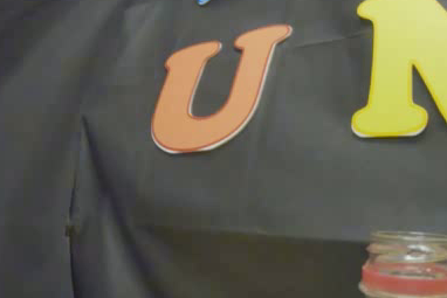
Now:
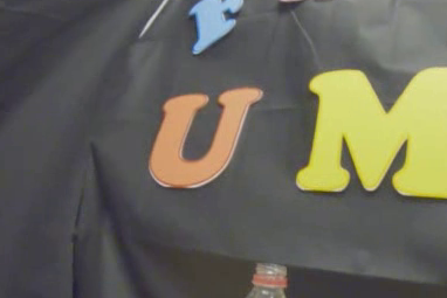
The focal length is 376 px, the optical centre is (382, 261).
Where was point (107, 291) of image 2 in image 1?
[113, 292]
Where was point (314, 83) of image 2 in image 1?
[363, 8]
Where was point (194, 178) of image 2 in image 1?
[210, 137]
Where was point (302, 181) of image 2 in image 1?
[360, 126]
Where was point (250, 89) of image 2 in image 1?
[276, 27]
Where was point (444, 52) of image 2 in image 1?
out of view
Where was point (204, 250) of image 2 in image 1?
[229, 229]
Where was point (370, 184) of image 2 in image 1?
out of view
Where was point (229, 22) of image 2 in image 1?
out of view
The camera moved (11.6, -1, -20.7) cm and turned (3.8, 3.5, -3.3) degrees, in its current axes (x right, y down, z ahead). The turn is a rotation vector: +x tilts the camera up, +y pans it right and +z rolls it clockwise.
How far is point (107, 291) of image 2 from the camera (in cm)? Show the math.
In image 1: (113, 292)
Lens distortion: too large to triangulate
Depth by eye ~ 91.1 cm
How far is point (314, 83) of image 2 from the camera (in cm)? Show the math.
In image 1: (363, 8)
Lens distortion: too large to triangulate
Depth by eye ~ 75.6 cm
